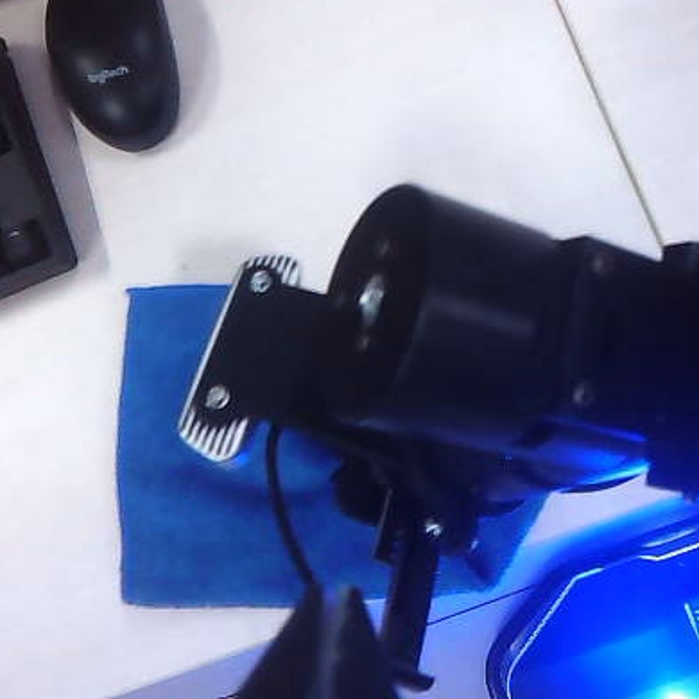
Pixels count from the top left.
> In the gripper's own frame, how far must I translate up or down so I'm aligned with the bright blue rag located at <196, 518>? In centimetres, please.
down by 21.0
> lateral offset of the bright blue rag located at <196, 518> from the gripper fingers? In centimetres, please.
left by 9.6
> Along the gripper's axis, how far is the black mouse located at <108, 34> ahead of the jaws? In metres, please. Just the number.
0.350
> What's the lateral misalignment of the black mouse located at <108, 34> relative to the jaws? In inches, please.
left by 5.8
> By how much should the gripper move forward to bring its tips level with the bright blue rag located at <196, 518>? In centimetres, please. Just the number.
21.6
